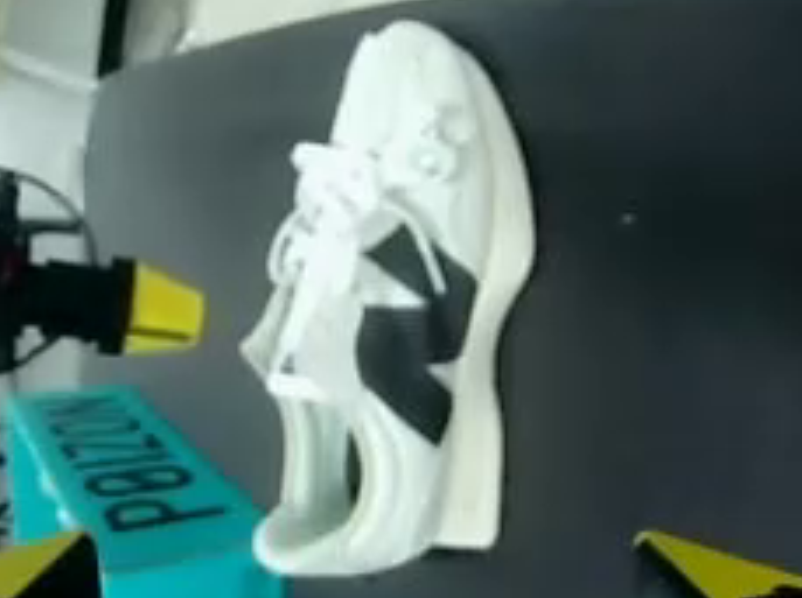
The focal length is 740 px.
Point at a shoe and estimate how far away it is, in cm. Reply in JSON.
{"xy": [408, 236], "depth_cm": 34.8}
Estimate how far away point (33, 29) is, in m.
2.947
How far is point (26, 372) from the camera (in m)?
3.142
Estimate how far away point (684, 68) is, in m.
0.291
